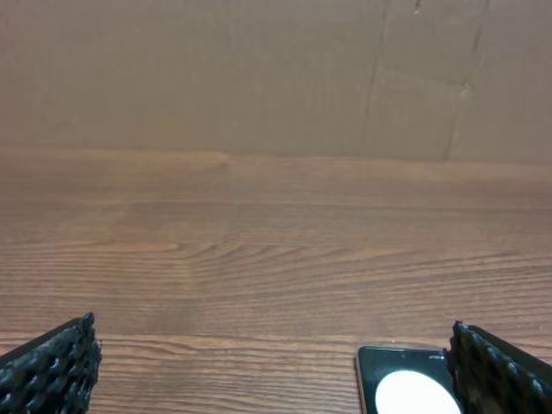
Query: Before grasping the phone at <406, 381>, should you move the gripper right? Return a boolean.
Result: True
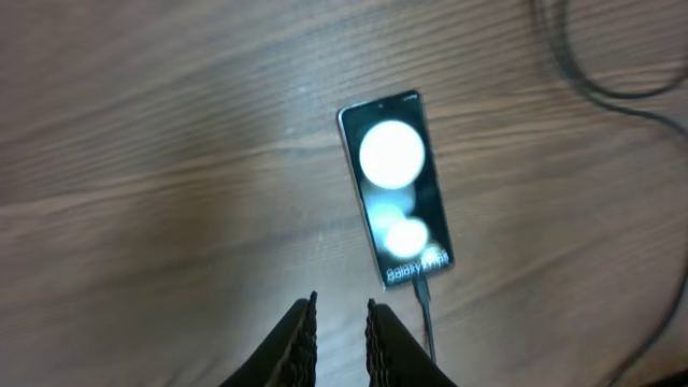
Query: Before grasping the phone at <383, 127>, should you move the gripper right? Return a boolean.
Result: True
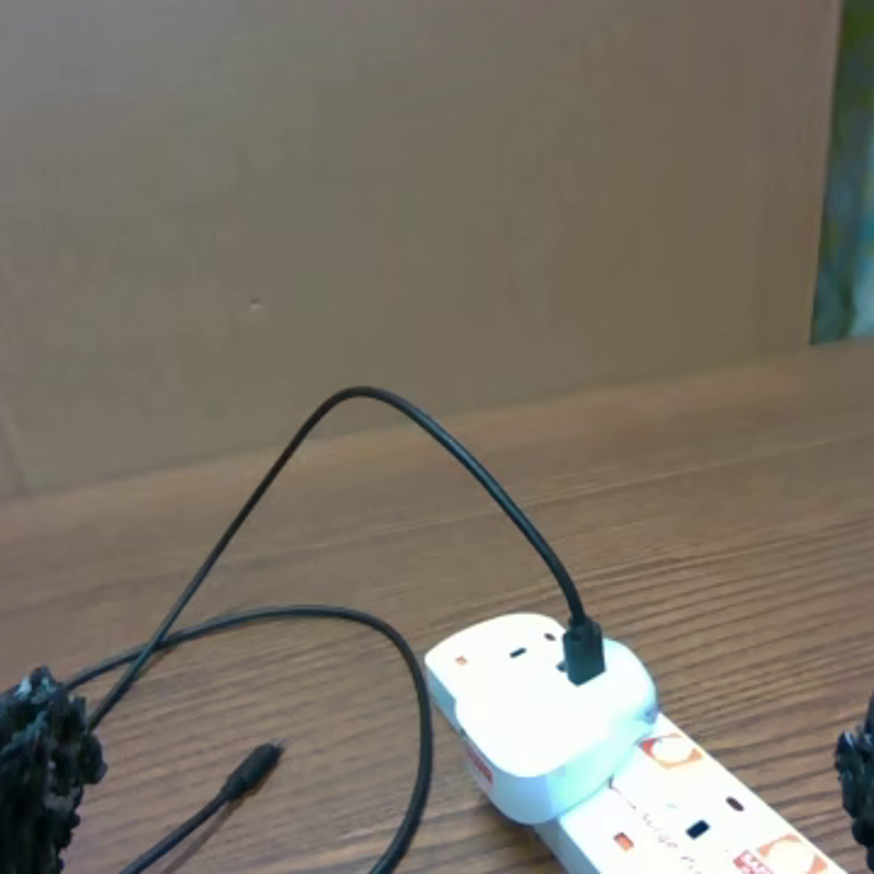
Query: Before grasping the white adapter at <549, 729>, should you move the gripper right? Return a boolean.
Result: True
